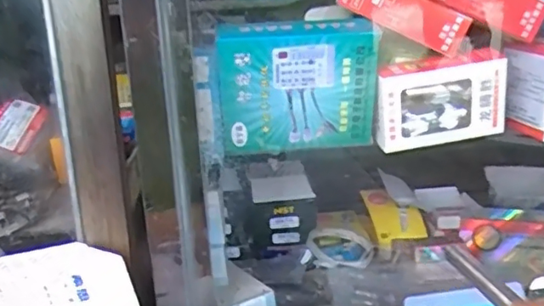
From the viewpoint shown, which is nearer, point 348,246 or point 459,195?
point 348,246

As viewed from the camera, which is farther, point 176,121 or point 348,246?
point 348,246

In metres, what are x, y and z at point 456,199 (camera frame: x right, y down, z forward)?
(0.336, 0.085, 1.055)

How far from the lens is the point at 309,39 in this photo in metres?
0.485

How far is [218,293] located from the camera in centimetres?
56.1

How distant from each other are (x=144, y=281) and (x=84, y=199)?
9.4 centimetres

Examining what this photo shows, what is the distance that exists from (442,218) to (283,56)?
555mm

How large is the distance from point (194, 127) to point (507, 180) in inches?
28.26

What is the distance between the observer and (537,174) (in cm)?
105.1

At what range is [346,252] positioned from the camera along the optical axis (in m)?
0.837

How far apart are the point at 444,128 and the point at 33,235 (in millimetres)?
390

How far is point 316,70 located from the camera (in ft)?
1.622

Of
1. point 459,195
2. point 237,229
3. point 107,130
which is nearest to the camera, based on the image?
point 107,130

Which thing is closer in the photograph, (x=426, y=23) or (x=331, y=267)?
(x=426, y=23)

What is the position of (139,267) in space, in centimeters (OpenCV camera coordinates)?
(-11.7, 10.1, 51.2)

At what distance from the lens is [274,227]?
841 millimetres

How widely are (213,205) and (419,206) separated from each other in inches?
22.06

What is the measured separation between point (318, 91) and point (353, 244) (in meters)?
0.406

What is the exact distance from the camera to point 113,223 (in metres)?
0.489

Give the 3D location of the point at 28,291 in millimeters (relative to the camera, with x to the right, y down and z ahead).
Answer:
(-203, 115, 481)

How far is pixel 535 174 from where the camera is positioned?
105.0 cm

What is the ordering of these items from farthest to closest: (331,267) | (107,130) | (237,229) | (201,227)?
(237,229) > (331,267) > (201,227) > (107,130)

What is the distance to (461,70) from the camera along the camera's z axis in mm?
501
